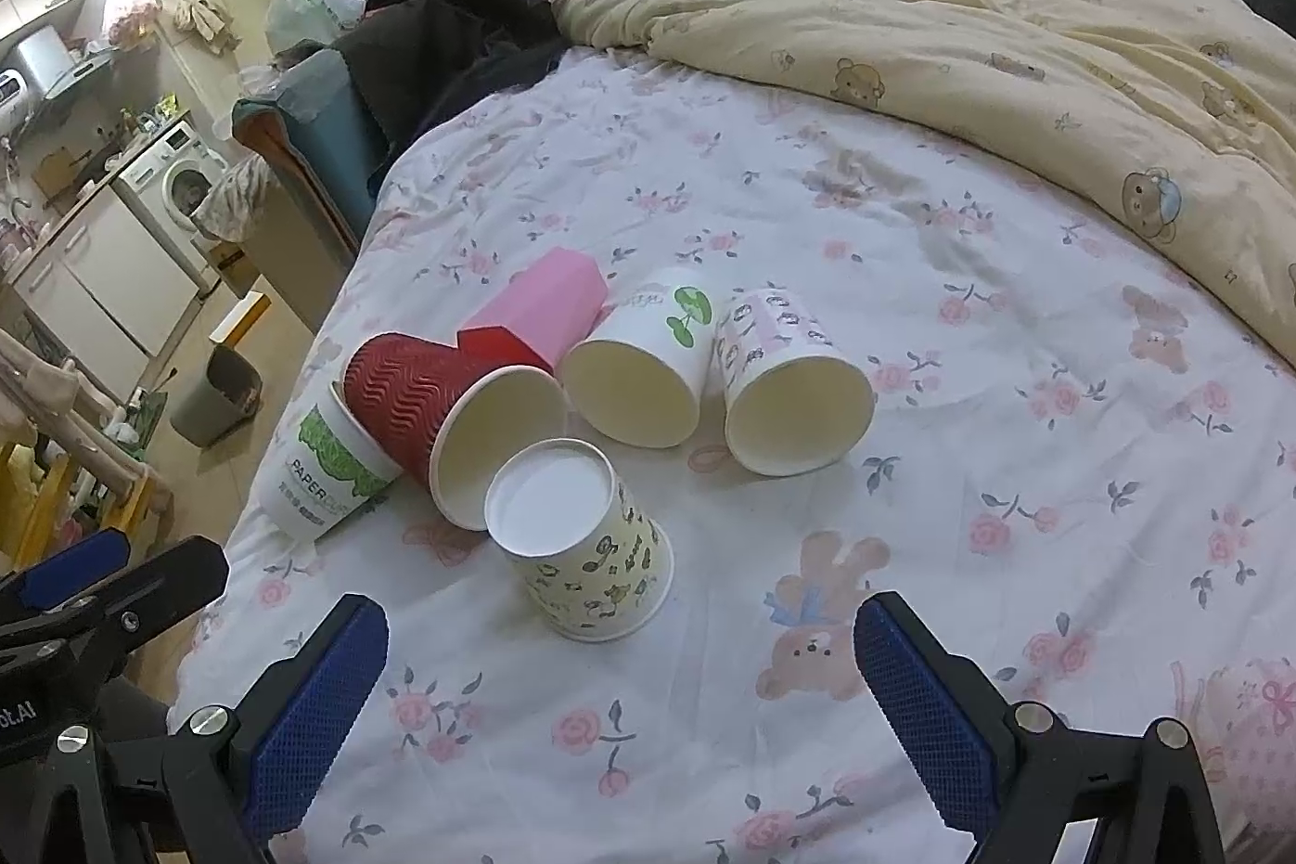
Camera-to-red corrugated paper cup seen at (444, 411) range, in centimetres? Digits only. -> 25
Which is the far one, the floral white bedsheet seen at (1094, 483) or the beige duvet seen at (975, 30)? -> beige duvet
how wide would u say the cartoon cup seen at (594, 562) is
In centimetres, please. Digits only. -> 5
From this vantage point, how far off is the cartoon cup seen at (594, 562), in centimetres? Digits only. -> 21
